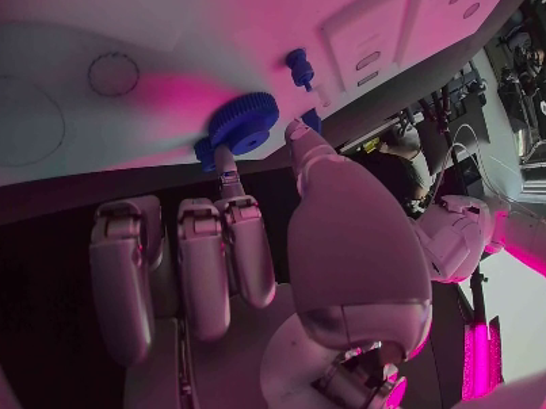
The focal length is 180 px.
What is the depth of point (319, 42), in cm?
10.1
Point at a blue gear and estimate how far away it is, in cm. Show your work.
Pixel: (243, 123)
Edges: (210, 141), (276, 108)
Size in the image = √((276 − 210)² + (141 − 108)²) = 74 px
Real size ≈ 5.6 cm
Distance = focal length × real size ÷ size in the image = 180 × 5.6 ÷ 74 = 13.6 cm
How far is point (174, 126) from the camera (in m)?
0.113
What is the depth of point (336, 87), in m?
0.174
